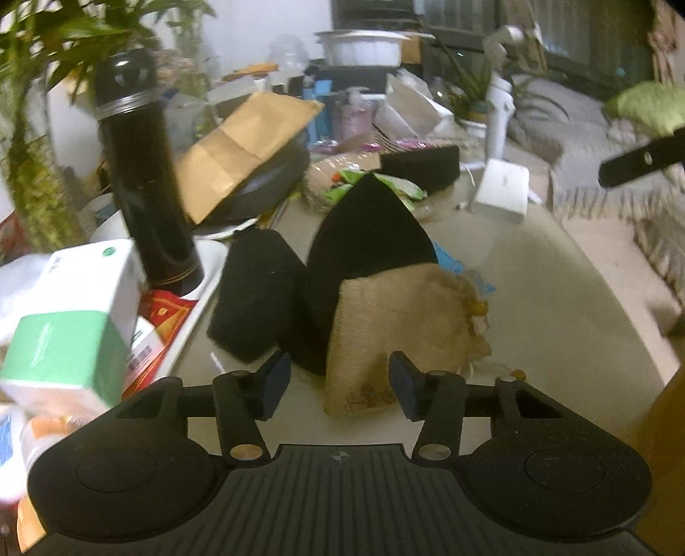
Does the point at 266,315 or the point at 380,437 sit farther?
the point at 266,315

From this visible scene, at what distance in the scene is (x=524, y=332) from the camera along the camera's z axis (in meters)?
0.24

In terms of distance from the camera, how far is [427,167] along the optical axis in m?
0.42

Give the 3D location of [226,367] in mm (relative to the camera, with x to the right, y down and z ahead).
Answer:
(-85, 63, 225)

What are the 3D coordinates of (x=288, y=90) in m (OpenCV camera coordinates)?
(-0.104, -0.399, 0.558)

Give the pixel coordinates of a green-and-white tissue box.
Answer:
(72, 334)

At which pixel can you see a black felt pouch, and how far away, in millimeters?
[368, 231], 185 millimeters

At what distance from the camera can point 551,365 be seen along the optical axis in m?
0.21

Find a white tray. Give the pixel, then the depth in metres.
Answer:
(209, 274), 0.309 metres

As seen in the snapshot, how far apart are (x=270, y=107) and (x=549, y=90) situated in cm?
177.2

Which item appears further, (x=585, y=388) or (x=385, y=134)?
(x=385, y=134)

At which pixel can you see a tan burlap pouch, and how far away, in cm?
[385, 325], 17.6 cm

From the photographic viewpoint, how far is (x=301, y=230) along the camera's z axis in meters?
0.39

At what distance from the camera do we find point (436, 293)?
0.20m

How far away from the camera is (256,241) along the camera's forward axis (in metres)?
0.27

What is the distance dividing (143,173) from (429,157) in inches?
14.55

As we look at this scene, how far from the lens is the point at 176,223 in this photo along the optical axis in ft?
0.89

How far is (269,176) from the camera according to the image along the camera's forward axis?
0.37m

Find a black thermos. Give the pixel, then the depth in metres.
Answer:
[145, 180], 0.229 metres

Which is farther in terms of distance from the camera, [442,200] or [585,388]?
[442,200]

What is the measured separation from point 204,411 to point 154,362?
0.16 metres

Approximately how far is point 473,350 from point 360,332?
0.312ft
